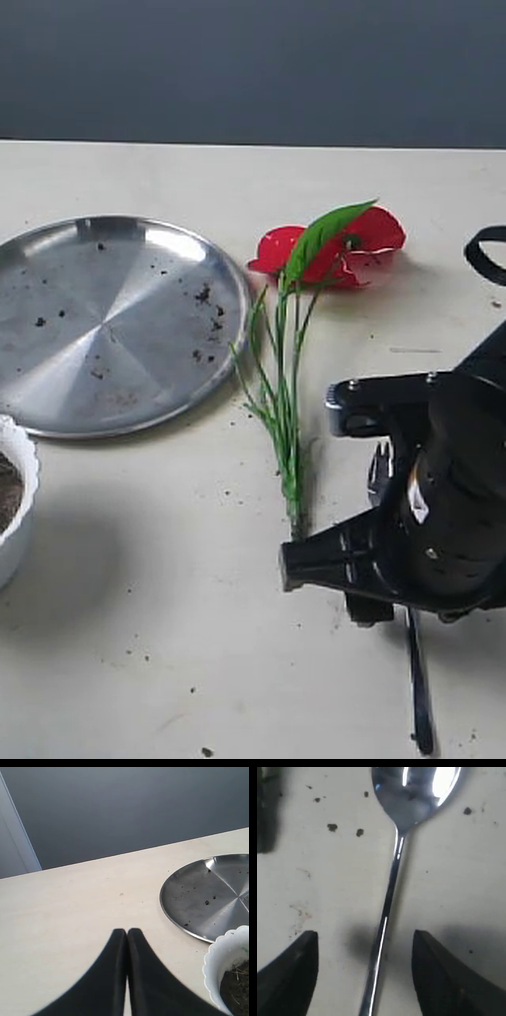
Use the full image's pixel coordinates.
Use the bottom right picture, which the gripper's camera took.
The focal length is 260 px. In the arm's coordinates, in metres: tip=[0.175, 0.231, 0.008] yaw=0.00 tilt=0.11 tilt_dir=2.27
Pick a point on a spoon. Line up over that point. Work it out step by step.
Spoon: at (401, 845)
Spot straight below the gripper: (368, 931)
Gap right in the picture: about 0.015 m
Gap up in the picture: about 0.047 m
Picture right, in the arm's axes = (cos(yaw), sin(yaw)) = (cos(0.00), sin(0.00)) = (1.000, 0.000)
Picture up, in the arm's axes = (-sin(yaw), cos(yaw)) = (0.000, 1.000)
Move = gap right * picture right + gap up * picture up = 0.015 * (1.000, 0.000) + 0.047 * (0.000, 1.000) = (0.015, 0.047) m
New position = tip + move = (0.175, 0.231) + (0.015, 0.047) = (0.190, 0.278) m
Distance to move = sqrt(0.015^2 + 0.047^2) = 0.049 m
Lined up already (within 0.02 m)? 0.049 >= 0.02, so no
